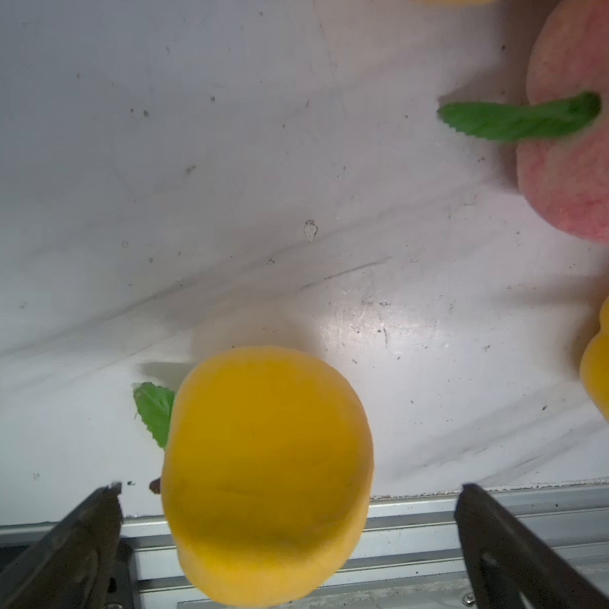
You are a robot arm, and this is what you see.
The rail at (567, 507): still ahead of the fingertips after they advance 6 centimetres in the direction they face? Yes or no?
yes
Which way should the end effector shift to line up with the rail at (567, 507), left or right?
Going by the photo, right.
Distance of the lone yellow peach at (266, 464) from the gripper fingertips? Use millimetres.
approx 11 millimetres
